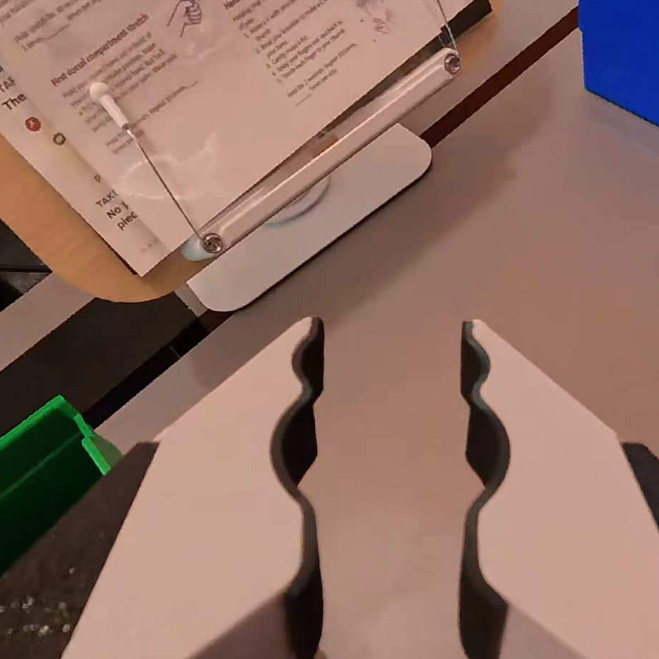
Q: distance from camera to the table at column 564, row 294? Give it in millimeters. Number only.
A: 380
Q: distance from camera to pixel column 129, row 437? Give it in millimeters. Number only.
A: 427
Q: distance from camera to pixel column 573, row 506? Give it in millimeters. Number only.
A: 77
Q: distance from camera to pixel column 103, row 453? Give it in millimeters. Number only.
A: 310
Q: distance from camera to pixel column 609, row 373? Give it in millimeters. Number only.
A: 339
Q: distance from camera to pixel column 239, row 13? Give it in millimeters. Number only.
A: 346
